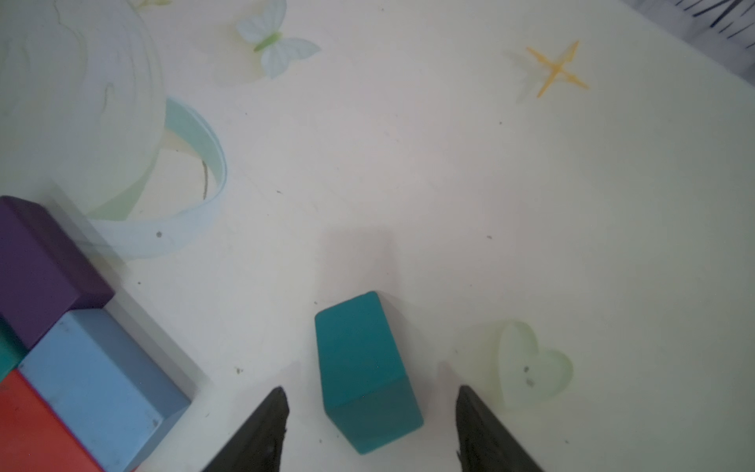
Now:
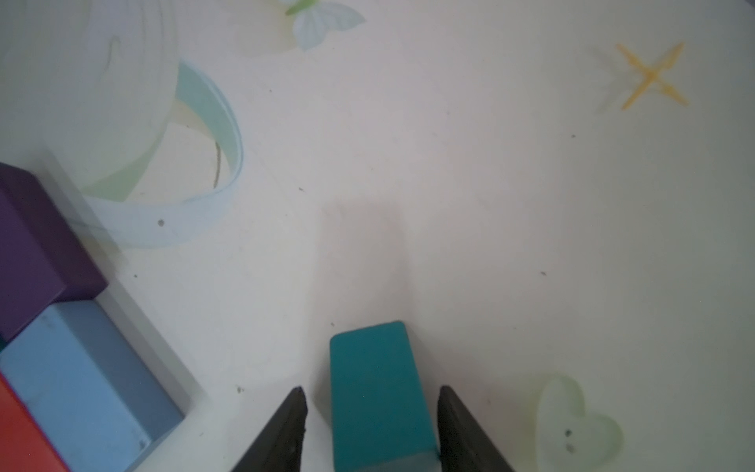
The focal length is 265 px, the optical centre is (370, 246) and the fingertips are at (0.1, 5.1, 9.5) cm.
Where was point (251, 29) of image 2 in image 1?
[225, 65]
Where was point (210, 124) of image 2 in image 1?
[196, 146]
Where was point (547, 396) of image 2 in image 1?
[505, 340]
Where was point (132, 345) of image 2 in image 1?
[139, 344]
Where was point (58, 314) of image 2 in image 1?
[74, 319]
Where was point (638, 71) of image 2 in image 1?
[546, 66]
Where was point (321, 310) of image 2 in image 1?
[305, 293]
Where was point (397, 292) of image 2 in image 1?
[371, 270]
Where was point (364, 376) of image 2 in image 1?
[345, 335]
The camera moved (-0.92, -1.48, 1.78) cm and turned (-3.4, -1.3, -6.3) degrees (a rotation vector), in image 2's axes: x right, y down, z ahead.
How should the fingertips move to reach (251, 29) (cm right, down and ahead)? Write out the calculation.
In image 1: (225, 65)
Lens distortion: small
With the camera's turn undone = (225, 65) rotated by (3.4, 1.3, 6.3) degrees = (249, 28)
Parallax in x = 249 − 251 = -2 px, too small to triangulate
Depth by eye ≈ 11.7 cm
Right of the camera ≈ -5.3 cm
Down from the camera ≈ -9.0 cm
From the fingertips = (right, down, depth) − fingertips = (-5.3, -9.0, 11.7) − (0.1, 5.1, 9.5) = (-5.4, -14.1, 2.2) cm
Would closing now pinch that exact spot? no
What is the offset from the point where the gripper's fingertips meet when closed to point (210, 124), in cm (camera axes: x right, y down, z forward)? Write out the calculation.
In image 1: (196, 146)
Lens distortion: small
With the camera's turn undone = (196, 146) rotated by (3.4, 1.3, 6.3) degrees = (213, 111)
Parallax in y = 111 − 124 = -13 px
Pixels from centre = 111 − 246 = -135 px
Depth = (focal length × move down − pixels from centre × move ahead) ÷ parallax = (265 × (-1.48) − (-135) × 1.78) ÷ (-13) = (-392.2 − (-240.3)) ÷ (-13) = -151.9 ÷ (-13) = 11.7 cm
Right of the camera ≈ -7.1 cm
Down from the camera ≈ -5.1 cm
From the fingertips = (right, down, depth) − fingertips = (-7.1, -5.1, 11.7) − (0.1, 5.1, 9.5) = (-7.2, -10.2, 2.2) cm
Would closing now pinch that exact spot? no
